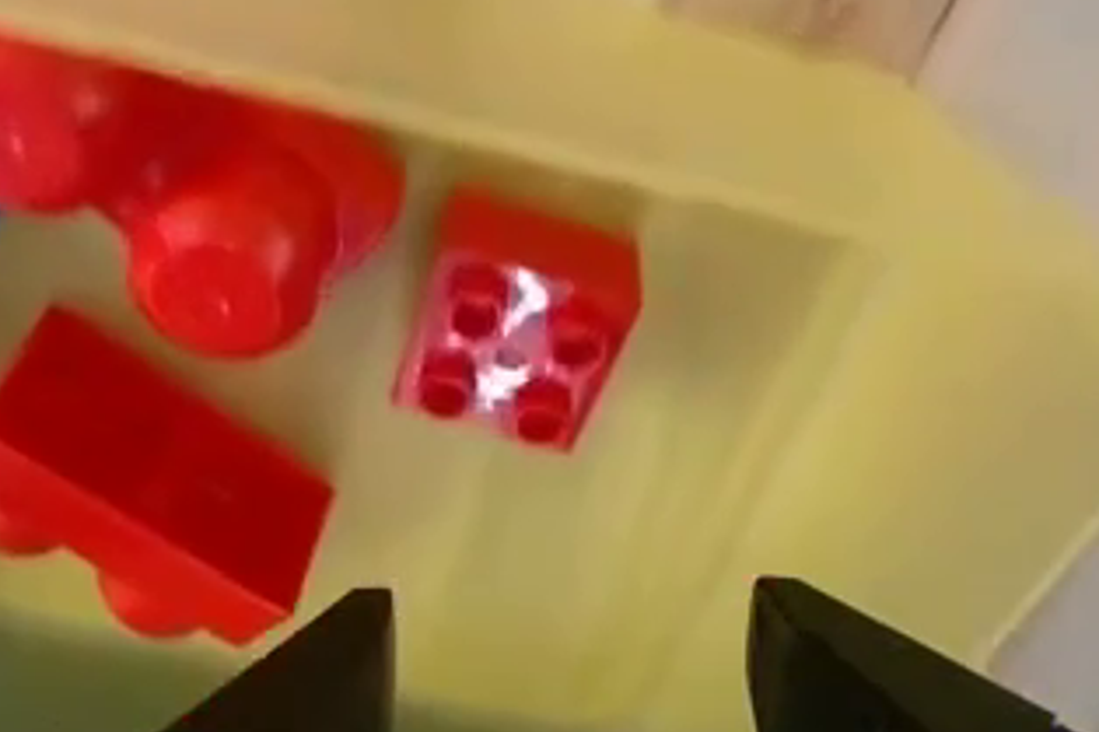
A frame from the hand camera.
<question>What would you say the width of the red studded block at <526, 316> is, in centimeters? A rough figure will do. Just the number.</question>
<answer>3</answer>
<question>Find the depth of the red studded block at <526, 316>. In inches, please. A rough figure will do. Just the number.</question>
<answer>7</answer>
